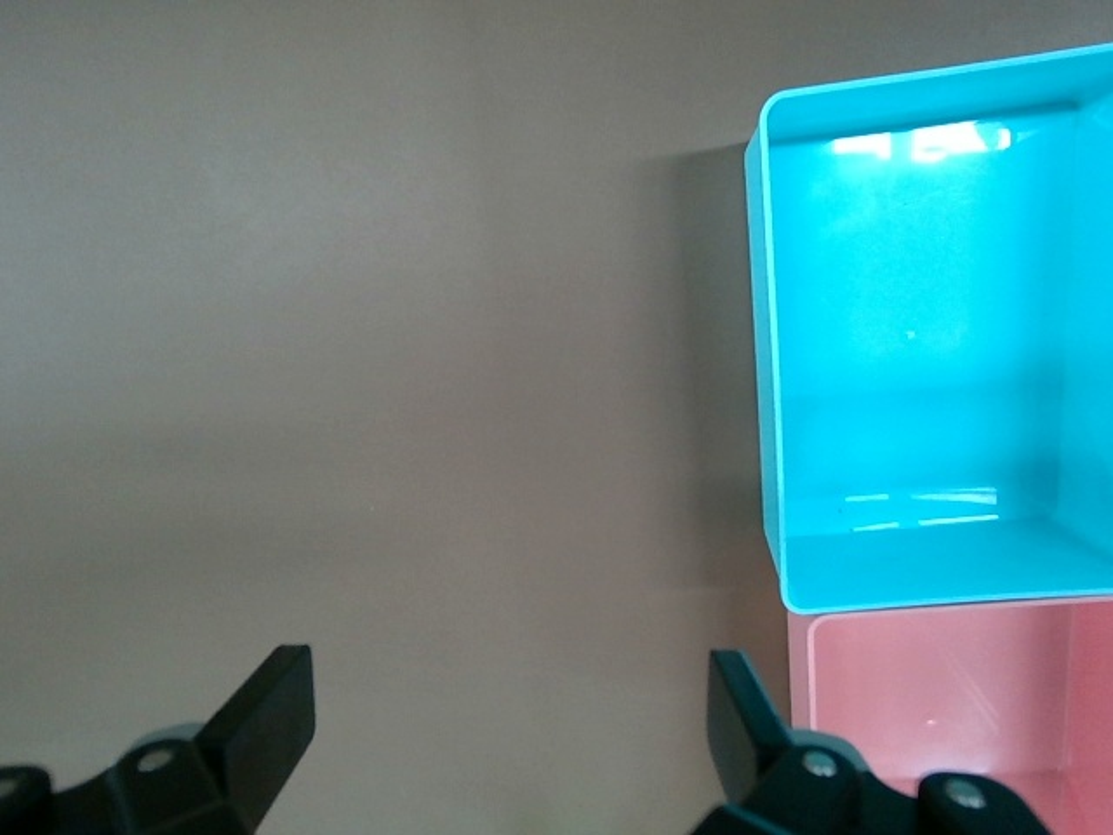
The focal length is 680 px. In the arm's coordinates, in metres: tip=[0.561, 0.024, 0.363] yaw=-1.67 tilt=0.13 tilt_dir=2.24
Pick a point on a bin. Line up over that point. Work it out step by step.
Bin: pixel (924, 333)
Spot straight below the gripper: (585, 402)
Error right in the picture: about 0.247 m
Error up in the picture: about 0.053 m
Picture right, in the arm's axes = (cos(yaw), sin(yaw)) = (cos(-1.67), sin(-1.67)) = (-0.099, -0.995)
Picture up, in the arm's axes = (-sin(yaw), cos(yaw)) = (0.995, -0.099)
Move = error right * picture right + error up * picture up = 0.247 * (-0.099, -0.995) + 0.053 * (0.995, -0.099) = (0.028, -0.251) m
Goal = tip + move = (0.561, 0.024) + (0.028, -0.251) = (0.589, -0.227) m
Distance to move = sqrt(0.028^2 + (-0.251)^2) = 0.253 m
Lined up already (within 0.02 m)? 0.253 >= 0.02, so no
